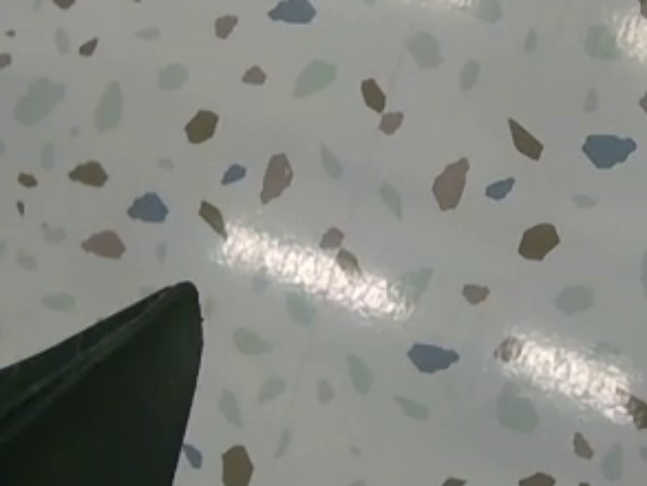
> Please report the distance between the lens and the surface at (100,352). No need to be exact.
5 inches.
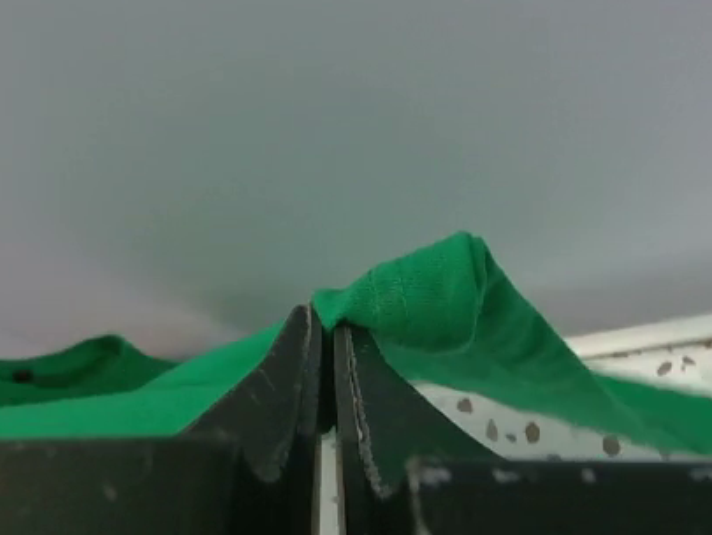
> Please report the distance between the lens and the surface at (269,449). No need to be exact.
3 inches.
